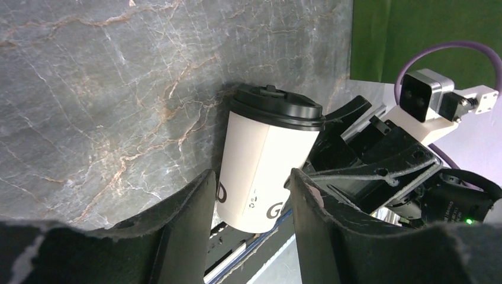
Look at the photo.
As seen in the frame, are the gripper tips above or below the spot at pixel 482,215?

above

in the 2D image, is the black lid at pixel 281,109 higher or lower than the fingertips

higher

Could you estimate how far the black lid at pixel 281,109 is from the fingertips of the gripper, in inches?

about 2.8 in

